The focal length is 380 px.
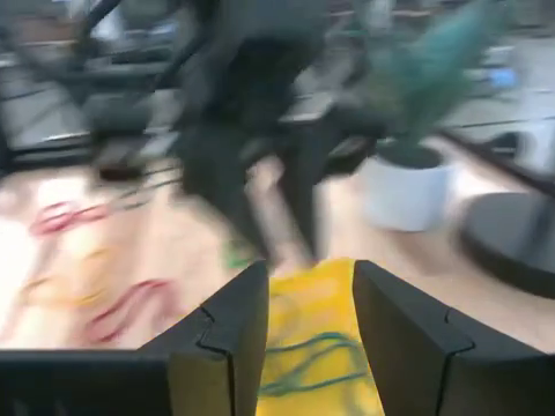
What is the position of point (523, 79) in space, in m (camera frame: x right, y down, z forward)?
(2.519, -1.322, 3.835)

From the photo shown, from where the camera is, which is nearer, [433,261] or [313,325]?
[313,325]

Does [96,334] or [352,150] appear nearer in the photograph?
[352,150]

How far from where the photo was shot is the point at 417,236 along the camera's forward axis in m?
0.41

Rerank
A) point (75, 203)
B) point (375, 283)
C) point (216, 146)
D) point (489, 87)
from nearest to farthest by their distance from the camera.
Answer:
point (375, 283), point (216, 146), point (75, 203), point (489, 87)

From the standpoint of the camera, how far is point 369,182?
42.5 centimetres

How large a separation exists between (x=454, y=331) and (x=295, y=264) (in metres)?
0.30

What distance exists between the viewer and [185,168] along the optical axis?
0.657ft

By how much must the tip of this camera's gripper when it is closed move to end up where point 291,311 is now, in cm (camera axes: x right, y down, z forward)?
(0.2, 6.7, 20.4)

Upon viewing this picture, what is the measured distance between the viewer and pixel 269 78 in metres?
0.21

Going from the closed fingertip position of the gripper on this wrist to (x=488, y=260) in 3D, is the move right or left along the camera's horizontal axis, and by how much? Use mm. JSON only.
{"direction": "right", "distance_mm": 183}

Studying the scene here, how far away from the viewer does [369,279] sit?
9.2 cm

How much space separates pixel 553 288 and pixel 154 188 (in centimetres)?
46.7

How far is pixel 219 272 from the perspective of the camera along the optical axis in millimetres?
364

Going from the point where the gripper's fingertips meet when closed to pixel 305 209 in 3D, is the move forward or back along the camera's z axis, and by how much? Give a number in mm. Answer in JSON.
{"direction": "forward", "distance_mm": 94}

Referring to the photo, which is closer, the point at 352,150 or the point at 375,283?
the point at 375,283

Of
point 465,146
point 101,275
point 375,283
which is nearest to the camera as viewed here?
point 375,283

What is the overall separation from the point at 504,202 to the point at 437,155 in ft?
0.29

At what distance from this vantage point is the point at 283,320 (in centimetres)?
30.6

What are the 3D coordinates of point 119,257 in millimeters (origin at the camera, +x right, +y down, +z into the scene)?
(-164, 51, 389)

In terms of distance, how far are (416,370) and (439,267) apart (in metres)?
0.32

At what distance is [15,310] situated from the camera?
1.066 feet

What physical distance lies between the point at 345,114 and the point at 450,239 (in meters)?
0.23

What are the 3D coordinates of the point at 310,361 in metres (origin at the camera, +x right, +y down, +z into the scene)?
(0.024, 0.110, 0.268)

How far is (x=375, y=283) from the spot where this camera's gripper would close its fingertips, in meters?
0.02

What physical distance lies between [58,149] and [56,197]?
156 mm

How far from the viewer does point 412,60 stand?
36.6cm
